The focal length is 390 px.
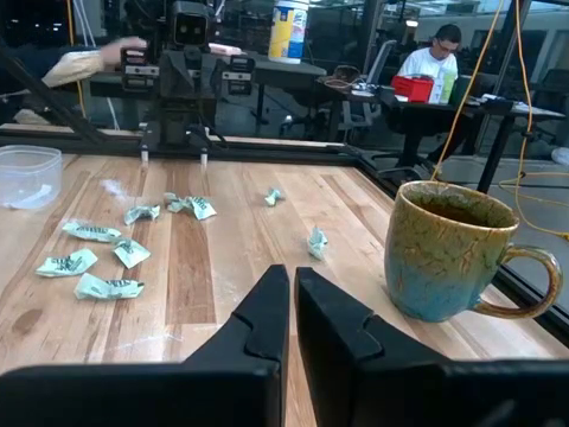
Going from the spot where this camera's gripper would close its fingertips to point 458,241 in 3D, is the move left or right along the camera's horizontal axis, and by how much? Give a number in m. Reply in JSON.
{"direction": "right", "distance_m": 0.133}

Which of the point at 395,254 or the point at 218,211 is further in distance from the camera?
the point at 218,211

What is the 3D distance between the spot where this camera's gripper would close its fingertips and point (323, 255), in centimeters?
35.4

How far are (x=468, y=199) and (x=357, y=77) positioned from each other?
2582 mm

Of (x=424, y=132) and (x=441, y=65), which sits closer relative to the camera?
(x=441, y=65)

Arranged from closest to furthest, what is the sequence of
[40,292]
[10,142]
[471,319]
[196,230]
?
[40,292], [471,319], [196,230], [10,142]

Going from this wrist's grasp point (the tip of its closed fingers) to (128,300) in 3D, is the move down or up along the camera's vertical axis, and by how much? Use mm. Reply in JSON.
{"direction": "down", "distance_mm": 60}

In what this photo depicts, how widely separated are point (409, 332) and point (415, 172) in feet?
1.396

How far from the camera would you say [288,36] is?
127.1 centimetres

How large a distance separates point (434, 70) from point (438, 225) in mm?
2533

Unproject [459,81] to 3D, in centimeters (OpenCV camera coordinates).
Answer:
(109.9, -83.6, 251.1)

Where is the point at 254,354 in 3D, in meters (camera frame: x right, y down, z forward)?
(-0.005, 0.022, 0.060)

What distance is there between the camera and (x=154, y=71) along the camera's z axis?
0.517m

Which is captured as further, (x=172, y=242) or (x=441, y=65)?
(x=441, y=65)

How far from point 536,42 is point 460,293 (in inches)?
182.94

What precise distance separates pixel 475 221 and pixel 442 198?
0.037 metres

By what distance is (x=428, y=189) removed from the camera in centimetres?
37.8

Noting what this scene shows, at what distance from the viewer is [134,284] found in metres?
0.354

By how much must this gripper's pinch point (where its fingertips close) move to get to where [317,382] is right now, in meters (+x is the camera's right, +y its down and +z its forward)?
(0.004, 0.017, -0.027)

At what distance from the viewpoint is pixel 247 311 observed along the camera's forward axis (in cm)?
7.6

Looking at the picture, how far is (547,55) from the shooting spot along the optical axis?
12.992ft

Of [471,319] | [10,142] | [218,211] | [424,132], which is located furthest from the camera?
[424,132]

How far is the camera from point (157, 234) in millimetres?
450

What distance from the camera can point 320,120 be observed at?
3.202 m

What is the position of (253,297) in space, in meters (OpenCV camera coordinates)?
(-0.007, 0.019, 0.085)

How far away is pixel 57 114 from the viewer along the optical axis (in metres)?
0.652

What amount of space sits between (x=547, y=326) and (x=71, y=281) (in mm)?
460
